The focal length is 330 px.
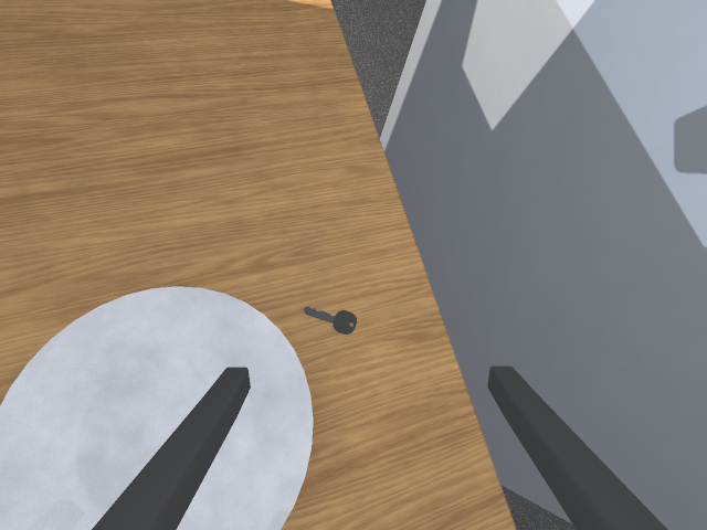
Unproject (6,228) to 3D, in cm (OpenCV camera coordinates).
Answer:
(-28.0, -3.0, 26.7)

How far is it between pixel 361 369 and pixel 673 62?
421 millimetres

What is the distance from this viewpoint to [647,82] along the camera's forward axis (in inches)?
13.67

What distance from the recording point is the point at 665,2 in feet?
1.049

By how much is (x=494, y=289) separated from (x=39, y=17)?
29.68 inches

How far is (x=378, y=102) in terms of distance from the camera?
1.214 meters

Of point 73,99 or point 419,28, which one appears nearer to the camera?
point 73,99

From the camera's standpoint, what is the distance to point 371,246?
31.0 cm

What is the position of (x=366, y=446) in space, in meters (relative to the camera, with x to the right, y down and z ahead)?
(0.010, 0.141, 0.257)

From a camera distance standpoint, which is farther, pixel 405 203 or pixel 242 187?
pixel 405 203

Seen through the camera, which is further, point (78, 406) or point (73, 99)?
point (73, 99)

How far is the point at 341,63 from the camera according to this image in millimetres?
375

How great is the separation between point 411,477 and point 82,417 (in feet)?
0.795

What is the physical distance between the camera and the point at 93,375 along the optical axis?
0.780 feet

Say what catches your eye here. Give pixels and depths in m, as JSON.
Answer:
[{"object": "key", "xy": [336, 320], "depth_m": 0.280}, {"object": "plate", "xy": [139, 399], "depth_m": 0.240}]

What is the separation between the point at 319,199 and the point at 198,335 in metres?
0.159

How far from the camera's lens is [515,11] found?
484mm

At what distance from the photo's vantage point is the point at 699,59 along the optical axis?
305 mm
